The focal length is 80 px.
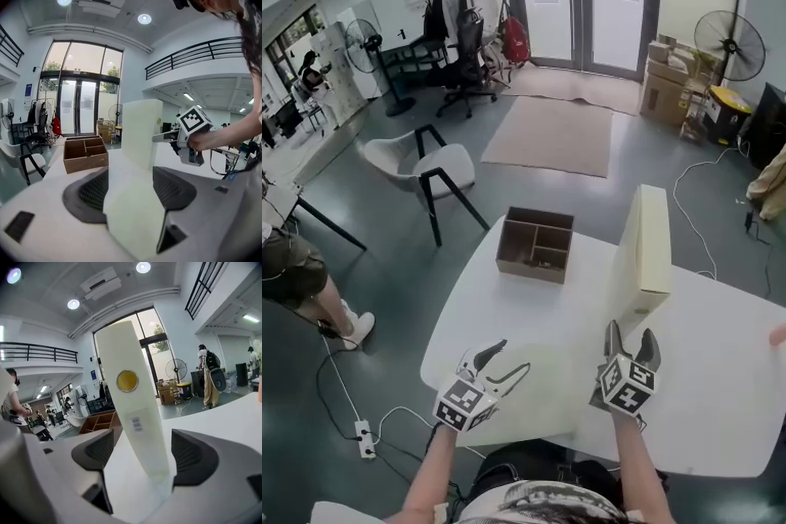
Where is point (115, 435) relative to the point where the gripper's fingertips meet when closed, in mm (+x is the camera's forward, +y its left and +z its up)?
(211, 78, -140)

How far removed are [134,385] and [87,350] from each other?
4.70m

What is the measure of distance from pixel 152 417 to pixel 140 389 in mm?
44

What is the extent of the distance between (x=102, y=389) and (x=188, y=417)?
347.2 centimetres

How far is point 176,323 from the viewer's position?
6.786 ft

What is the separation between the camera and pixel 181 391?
2.12 metres

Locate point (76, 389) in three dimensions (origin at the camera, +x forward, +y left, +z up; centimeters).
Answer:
(372.7, 288.1, 18.6)

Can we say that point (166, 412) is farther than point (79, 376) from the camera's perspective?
No

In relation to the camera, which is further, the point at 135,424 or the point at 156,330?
the point at 156,330

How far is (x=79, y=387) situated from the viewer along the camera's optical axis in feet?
12.08

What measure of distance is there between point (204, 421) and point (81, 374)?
4881 mm

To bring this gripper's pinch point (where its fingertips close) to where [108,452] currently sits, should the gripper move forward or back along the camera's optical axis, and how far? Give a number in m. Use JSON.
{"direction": "back", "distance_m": 0.034}

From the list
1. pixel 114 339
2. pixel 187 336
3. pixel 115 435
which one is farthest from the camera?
pixel 187 336

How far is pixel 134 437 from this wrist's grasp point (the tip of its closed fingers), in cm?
2.2

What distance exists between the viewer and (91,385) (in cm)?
376.1

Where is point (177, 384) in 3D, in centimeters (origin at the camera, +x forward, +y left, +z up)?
(223.4, -153.2, 27.5)

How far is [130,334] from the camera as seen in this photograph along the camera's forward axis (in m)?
0.09

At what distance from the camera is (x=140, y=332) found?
2.85m

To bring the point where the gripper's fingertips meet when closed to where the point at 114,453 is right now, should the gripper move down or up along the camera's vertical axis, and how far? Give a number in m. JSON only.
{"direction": "down", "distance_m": 0.176}

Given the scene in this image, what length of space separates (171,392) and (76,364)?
4530mm

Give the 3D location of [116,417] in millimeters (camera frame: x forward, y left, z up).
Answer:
(384, 73, -126)

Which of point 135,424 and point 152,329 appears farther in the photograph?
point 152,329

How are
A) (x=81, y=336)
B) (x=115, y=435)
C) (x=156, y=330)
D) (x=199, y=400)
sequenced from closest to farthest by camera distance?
(x=115, y=435)
(x=199, y=400)
(x=156, y=330)
(x=81, y=336)

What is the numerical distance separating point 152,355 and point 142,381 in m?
3.37

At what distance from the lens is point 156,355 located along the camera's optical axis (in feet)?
9.48

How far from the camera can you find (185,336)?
2.10 metres

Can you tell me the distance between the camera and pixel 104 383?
3.28 m
